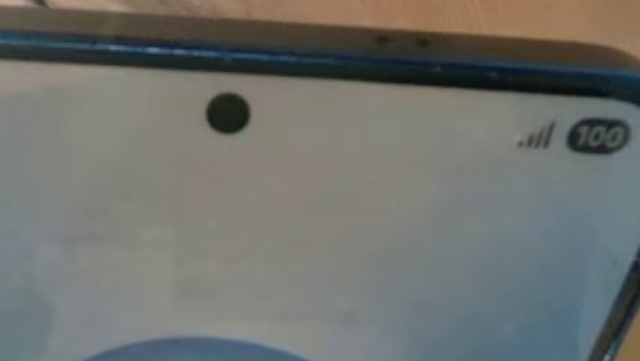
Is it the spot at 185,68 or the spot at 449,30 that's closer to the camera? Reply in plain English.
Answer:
Depth-wise, of the spot at 185,68 and the spot at 449,30, the nearer is the spot at 185,68.
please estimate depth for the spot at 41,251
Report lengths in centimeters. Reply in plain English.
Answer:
The depth at the spot at 41,251 is 5.9 cm.
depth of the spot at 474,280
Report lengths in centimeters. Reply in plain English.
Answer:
The distance between the lens and the spot at 474,280 is 6.4 cm.
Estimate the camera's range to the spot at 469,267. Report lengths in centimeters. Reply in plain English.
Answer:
The spot at 469,267 sits 6.4 cm from the camera.
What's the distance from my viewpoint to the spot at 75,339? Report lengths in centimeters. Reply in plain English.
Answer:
The range from the camera to the spot at 75,339 is 6.4 cm.
